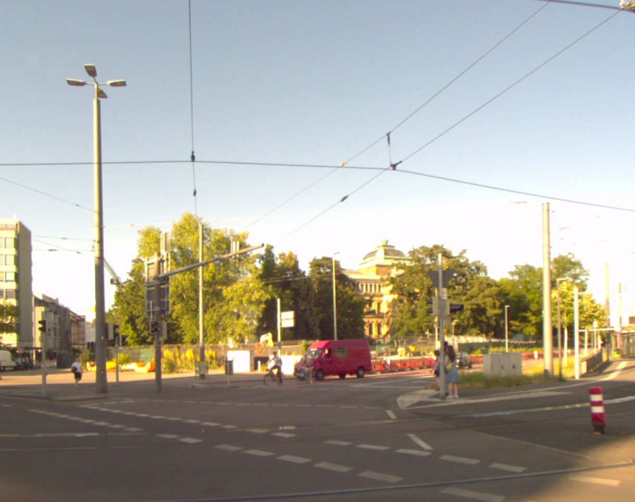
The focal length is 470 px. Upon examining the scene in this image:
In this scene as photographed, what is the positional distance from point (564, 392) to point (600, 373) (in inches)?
492

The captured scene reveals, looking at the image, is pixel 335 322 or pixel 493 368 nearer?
pixel 493 368

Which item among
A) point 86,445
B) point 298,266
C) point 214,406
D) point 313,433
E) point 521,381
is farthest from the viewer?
point 298,266

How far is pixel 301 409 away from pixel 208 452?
642 centimetres

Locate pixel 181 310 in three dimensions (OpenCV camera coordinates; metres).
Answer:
(-19.20, 7.98, 63.68)

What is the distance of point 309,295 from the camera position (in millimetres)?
78804

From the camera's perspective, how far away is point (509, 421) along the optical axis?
36.5 feet

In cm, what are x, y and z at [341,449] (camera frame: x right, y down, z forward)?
(41, 344, 795)

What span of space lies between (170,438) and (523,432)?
7.15 metres

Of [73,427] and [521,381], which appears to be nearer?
[73,427]

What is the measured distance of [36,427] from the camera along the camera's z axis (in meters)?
9.79

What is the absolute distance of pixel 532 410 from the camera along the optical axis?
12.9 m

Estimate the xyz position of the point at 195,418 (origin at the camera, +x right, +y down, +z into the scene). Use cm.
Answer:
(-319, 426, 1137)

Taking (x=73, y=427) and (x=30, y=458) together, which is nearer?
(x=30, y=458)

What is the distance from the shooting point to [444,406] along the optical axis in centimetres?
1396

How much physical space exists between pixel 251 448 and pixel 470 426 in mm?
5178

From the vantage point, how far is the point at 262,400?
16.5 m

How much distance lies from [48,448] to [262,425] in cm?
445

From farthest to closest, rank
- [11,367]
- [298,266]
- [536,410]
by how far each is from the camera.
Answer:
[298,266] > [11,367] > [536,410]

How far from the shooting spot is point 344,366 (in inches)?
1168

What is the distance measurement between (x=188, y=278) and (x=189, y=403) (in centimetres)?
4665

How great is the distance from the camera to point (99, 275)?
67.0ft

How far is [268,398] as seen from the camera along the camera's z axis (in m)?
17.1
